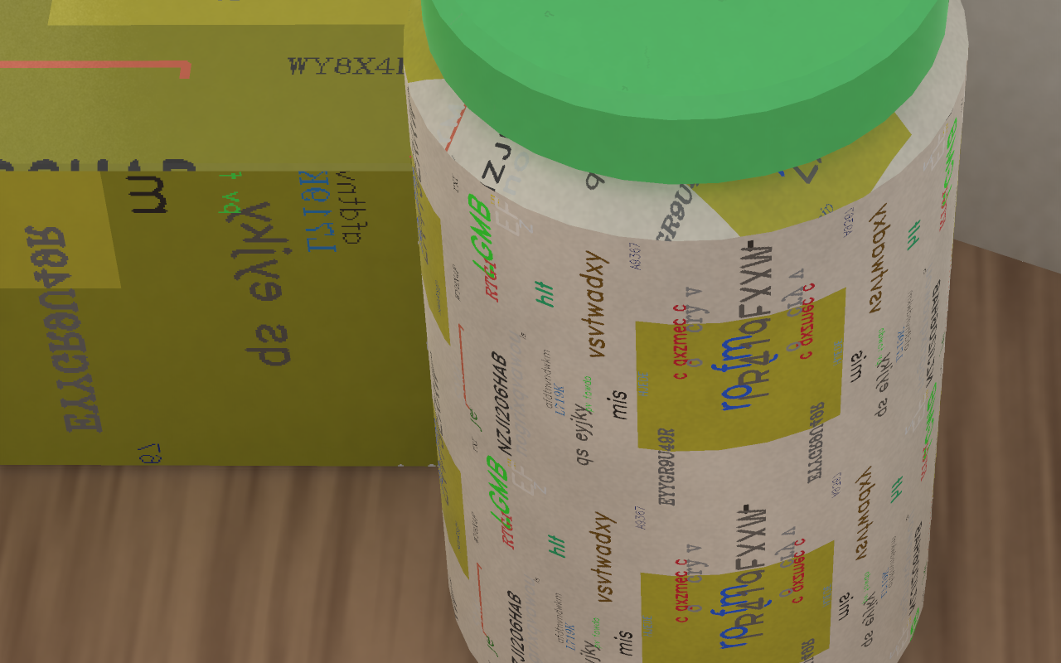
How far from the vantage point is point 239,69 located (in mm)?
519

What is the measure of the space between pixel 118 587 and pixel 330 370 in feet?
0.157

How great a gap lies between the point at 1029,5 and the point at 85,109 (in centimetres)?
14.7

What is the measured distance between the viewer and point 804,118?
0.420 m

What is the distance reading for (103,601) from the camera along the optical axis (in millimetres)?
541

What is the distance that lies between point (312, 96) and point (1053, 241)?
13.5 centimetres

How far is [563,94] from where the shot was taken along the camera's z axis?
0.419 m

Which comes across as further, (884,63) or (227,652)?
(227,652)

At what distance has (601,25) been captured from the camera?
16.70 inches

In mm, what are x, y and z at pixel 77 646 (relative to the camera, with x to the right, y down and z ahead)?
(-70, 49, 535)

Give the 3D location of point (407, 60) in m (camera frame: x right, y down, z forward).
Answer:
(-0.016, -0.035, 0.450)

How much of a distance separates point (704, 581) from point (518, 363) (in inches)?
1.77

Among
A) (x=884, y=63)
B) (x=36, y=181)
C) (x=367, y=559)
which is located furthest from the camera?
(x=367, y=559)

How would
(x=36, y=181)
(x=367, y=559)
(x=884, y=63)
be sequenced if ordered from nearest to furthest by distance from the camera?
(x=884, y=63)
(x=36, y=181)
(x=367, y=559)

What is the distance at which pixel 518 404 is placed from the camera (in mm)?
463

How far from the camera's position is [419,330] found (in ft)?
1.741

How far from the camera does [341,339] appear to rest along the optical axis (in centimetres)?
53.3

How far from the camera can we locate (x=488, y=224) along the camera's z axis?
440 mm

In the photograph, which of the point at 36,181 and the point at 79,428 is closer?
the point at 36,181

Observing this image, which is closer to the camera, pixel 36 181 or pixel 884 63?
pixel 884 63

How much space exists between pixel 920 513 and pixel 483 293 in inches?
3.34

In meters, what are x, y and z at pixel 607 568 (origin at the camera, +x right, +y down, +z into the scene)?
(0.011, 0.033, 0.479)

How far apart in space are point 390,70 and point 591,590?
8.7cm
